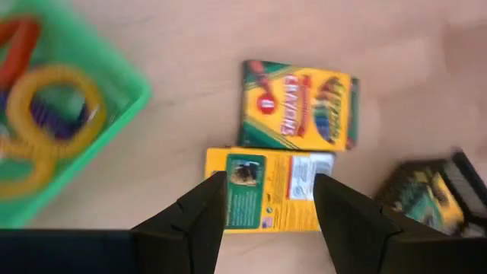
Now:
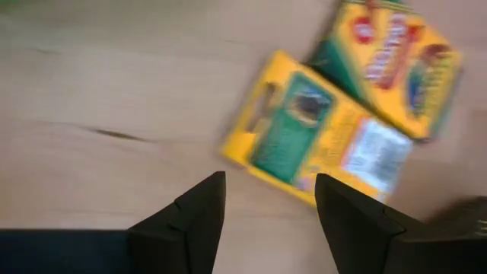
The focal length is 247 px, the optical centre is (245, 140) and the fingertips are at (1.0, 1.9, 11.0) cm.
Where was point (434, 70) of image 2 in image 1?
[332, 100]
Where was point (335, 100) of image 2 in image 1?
[265, 158]
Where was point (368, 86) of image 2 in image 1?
[286, 138]
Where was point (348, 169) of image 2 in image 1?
[291, 198]
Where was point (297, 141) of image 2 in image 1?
[249, 199]
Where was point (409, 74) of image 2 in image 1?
[314, 114]
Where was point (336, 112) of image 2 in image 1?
[268, 165]
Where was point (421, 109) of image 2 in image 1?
[333, 134]
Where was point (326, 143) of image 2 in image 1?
[268, 190]
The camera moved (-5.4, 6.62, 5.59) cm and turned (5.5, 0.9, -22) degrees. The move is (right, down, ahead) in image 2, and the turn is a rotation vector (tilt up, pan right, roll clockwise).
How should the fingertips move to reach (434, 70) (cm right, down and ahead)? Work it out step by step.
Match in image 1: (332, 100)
Lens distortion: small
Corrected for the turn = (332, 100) rotated by (-5.5, -0.9, 22) degrees = (331, 158)
Parallax in x = 331 - 434 = -103 px
Pixels from centre = 331 - 245 = 86 px
Depth = (focal length · move right - pixels from centre · move ahead) / parallax = (247 · (-5.4) - 86 · 5.59) / (-103) = (-1333.8 - 480.74) / (-103) = -1814.54 / (-103) = 17.6 cm
Right of the camera ≈ 13.6 cm
Down from the camera ≈ -5.1 cm
Offset = (right, down, depth) - fingertips = (13.6, -5.1, 17.6) - (1.0, 1.9, 11.0) = (12.6, -7.0, 6.6) cm
Would closing now pinch that exact spot? no
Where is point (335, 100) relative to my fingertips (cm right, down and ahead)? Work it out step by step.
Match in image 1: (265, 158)
Lens distortion: small
Corrected for the turn = (265, 158) rotated by (-5.5, -0.9, 22) degrees = (249, 187)
Parallax in y = 187 - 100 = 87 px
Pixels from centre = 187 - 140 = 47 px
Depth = (focal length · move down - pixels from centre · move ahead) / parallax = (247 · 6.62 - 47 · 5.59) / 87 = (1635.14 - 262.73) / 87 = 1372.41 / 87 = 15.8 cm
Right of the camera = (x - centre x) · depth / focal length = (335 - 245) · 15.8 / 247 = 5.8 cm
Down from the camera = (y - centre y) · depth / focal length = (100 - 140) · 15.8 / 247 = -2.6 cm
Offset = (right, down, depth) - fingertips = (5.8, -2.6, 15.8) - (1.0, 1.9, 11.0) = (4.8, -4.5, 4.8) cm
Would closing now pinch that exact spot? no
